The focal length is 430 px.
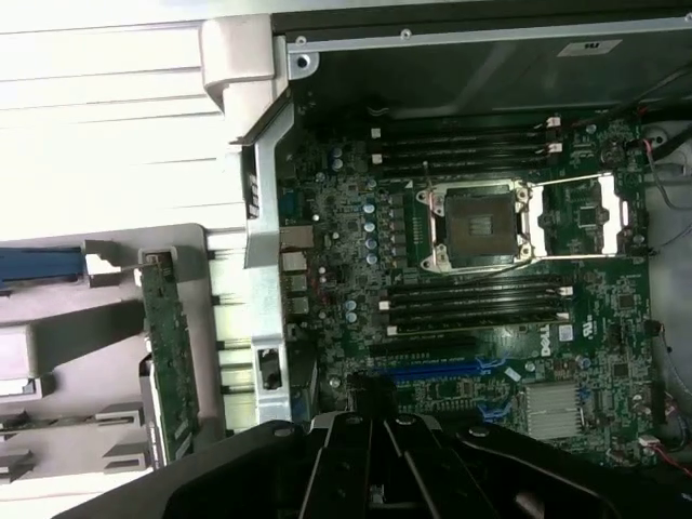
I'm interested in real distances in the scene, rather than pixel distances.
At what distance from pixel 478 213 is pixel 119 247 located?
307 millimetres

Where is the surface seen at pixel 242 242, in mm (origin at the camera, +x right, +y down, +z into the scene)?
(-89, -19, 370)

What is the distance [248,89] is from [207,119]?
18.4 cm

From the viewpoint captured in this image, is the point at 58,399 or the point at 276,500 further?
the point at 58,399

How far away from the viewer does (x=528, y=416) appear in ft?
1.174

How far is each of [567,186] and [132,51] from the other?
0.389m

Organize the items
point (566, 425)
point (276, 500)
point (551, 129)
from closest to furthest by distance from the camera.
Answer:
1. point (276, 500)
2. point (551, 129)
3. point (566, 425)

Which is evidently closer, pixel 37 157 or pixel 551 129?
pixel 551 129

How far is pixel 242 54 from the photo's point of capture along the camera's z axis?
0.654ft

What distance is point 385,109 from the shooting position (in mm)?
329

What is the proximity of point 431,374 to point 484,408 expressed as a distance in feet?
0.179

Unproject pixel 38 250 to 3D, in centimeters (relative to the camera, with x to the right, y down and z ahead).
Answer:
(-20.6, -1.0, 28.3)

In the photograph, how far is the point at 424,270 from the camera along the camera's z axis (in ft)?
1.161

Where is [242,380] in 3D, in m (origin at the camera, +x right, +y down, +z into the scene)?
(-0.090, 0.102, 0.374)

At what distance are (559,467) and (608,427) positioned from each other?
0.342 metres

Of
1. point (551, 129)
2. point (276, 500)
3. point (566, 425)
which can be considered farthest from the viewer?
point (566, 425)

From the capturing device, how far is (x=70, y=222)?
371 millimetres

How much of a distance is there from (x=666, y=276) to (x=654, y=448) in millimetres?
147

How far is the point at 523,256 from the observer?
353mm

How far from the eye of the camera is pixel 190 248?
0.366 meters

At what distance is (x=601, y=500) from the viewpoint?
7.7 centimetres

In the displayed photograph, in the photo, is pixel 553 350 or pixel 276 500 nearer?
pixel 276 500

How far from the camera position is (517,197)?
0.351 meters
